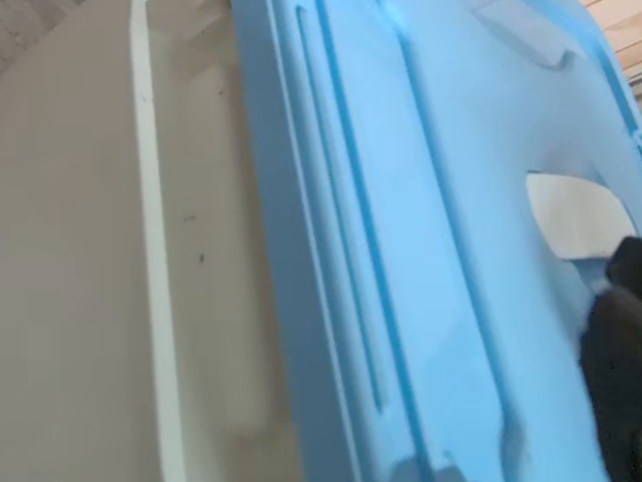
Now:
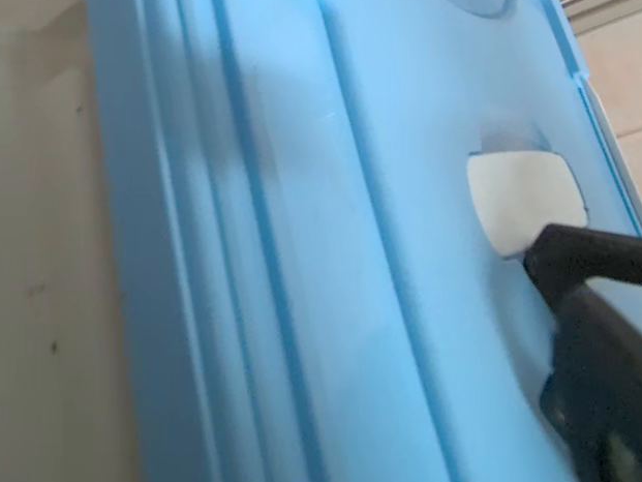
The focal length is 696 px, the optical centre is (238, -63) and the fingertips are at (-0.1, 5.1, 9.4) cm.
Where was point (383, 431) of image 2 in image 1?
[439, 338]
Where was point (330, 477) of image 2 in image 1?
[408, 364]
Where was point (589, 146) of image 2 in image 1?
out of view
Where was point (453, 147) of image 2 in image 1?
[512, 161]
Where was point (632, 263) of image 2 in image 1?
out of view
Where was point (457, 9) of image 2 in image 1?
[519, 57]
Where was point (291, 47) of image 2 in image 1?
[376, 62]
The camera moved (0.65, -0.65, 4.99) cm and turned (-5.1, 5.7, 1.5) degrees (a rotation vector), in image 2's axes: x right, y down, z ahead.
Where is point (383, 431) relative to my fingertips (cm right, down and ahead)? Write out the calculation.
Same point in image 1: (439, 338)
Lens distortion: small
With the camera's turn undone = (439, 338) rotated by (5.1, -5.7, -1.5) degrees = (368, 247)
Disparity in y = 247 - 431 = -184 px
Pixels from centre = 247 - (-63) = 310 px
Depth = (focal length * move down - pixels from centre * move ahead) / disparity = (696 * (-0.65) - 310 * 4.99) / (-184) = (-452.4 - 1546.9) / (-184) = -1999.3 / (-184) = 10.9 cm
Right of the camera ~ 2.3 cm
Down from the camera ~ 7.2 cm
From the fingertips = (right, down, depth) - fingertips = (2.3, 7.2, 10.9) - (-0.1, 5.1, 9.4) = (2.4, 2.1, 1.5) cm
Would the fingertips close on that exact spot? no
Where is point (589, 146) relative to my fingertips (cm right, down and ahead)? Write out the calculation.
Same point in image 1: out of view, so can't triangulate
Estimated depth ~ 30.9 cm
Right of the camera ~ 15.7 cm
Down from the camera ~ 8.7 cm
From the fingertips = (right, down, depth) - fingertips = (15.7, 8.7, 30.9) - (-0.1, 5.1, 9.4) = (15.8, 3.6, 21.5) cm
Would the fingertips close on that exact spot? no
